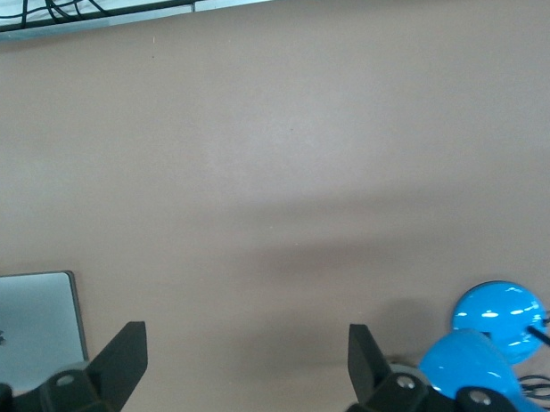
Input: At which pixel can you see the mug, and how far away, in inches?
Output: no mug in view
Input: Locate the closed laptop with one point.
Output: (31,326)
